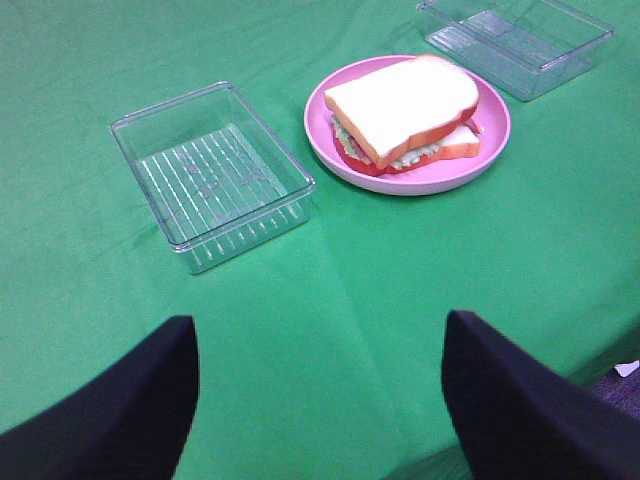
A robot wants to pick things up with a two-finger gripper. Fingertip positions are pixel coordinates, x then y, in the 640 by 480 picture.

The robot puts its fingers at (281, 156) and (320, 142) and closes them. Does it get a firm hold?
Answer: No

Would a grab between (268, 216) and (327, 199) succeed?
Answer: No

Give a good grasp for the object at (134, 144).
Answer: [[247, 156], [287, 141]]

